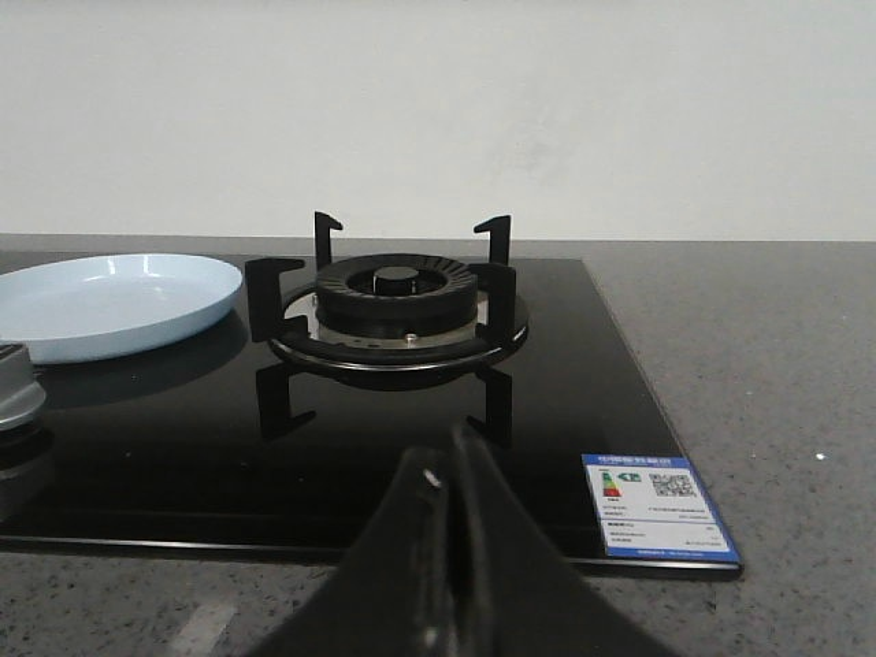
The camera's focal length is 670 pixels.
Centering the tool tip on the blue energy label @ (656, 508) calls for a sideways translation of 83 mm right.
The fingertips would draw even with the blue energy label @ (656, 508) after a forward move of 123 mm.
